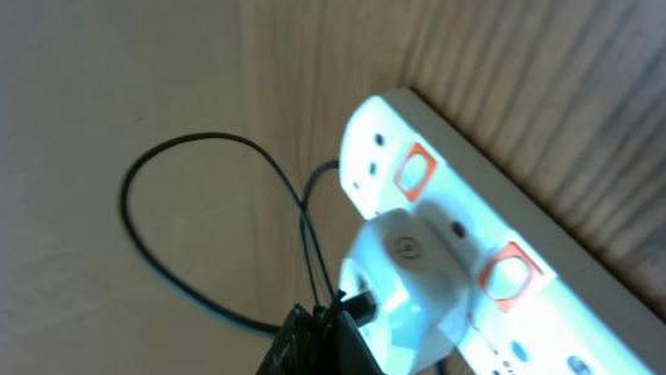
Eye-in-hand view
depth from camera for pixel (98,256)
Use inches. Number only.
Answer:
22.0
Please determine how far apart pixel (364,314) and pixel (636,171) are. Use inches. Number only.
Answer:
3.8
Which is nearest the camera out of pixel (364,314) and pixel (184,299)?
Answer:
pixel (364,314)
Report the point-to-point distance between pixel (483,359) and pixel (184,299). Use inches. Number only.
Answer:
26.5
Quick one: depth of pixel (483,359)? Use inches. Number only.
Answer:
6.3
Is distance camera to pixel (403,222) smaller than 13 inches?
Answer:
Yep.
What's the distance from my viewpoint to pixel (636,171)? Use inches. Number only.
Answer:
4.5
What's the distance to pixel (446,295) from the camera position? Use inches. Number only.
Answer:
5.5
